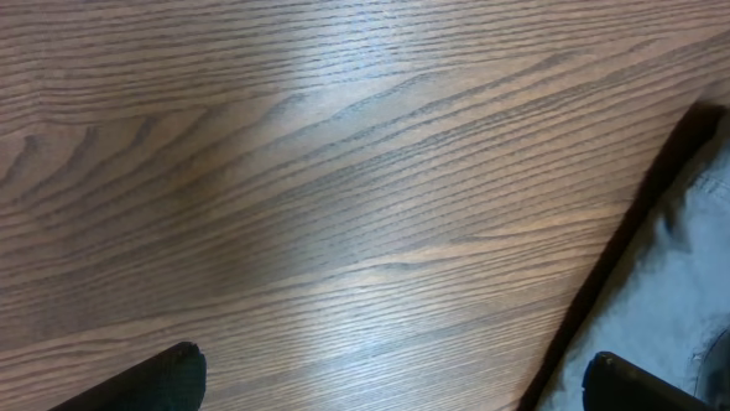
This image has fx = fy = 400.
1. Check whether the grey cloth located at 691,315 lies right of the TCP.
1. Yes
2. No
1
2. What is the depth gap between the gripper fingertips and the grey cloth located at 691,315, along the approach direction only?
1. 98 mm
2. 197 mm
2
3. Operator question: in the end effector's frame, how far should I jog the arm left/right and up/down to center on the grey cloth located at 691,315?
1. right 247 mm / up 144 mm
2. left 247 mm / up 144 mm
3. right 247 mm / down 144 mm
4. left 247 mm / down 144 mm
3
